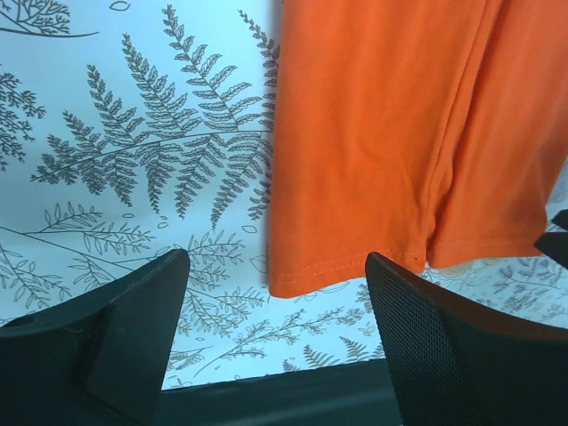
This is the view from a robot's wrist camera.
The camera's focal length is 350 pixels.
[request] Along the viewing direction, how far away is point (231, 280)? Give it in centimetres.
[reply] 20.7
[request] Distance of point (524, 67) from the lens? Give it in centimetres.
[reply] 19.9
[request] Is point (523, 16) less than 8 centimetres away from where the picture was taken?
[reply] no
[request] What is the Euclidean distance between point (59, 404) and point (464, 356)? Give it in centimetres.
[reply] 8.0
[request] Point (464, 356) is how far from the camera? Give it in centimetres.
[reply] 7.0
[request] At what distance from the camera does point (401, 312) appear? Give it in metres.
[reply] 0.105
